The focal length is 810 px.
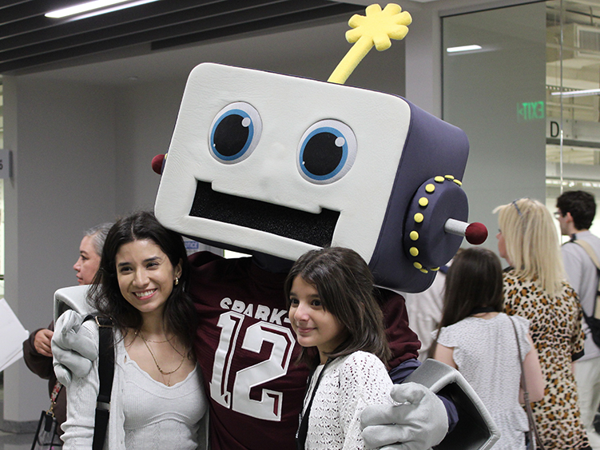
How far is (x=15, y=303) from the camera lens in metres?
6.53

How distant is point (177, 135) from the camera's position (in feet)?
6.18

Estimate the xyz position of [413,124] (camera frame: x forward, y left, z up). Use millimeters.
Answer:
(1729, -242, 215)

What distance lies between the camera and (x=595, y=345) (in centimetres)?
424

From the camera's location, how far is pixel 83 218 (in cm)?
703

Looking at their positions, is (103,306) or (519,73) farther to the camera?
(519,73)

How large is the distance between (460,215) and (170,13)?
3.68m

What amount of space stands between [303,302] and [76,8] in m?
3.75

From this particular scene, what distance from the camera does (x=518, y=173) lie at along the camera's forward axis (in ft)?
14.7

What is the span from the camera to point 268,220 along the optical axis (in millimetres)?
1837

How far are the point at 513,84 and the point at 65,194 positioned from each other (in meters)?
4.04

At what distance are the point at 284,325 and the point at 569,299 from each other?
1699 mm

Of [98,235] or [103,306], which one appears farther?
[98,235]

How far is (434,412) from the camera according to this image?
149cm

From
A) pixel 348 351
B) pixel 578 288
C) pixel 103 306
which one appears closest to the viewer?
pixel 348 351

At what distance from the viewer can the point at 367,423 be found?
1.49 metres

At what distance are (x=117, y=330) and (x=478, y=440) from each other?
942 millimetres

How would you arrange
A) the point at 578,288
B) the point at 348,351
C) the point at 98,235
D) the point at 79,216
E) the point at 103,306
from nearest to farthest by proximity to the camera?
the point at 348,351
the point at 103,306
the point at 98,235
the point at 578,288
the point at 79,216

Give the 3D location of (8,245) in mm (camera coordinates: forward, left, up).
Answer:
(6618, 2397, -171)

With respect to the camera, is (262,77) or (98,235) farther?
(98,235)

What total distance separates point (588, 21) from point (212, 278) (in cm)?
313

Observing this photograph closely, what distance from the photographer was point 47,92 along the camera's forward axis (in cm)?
681

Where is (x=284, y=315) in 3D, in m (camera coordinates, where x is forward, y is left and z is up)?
(1.96, 0.04, -0.22)
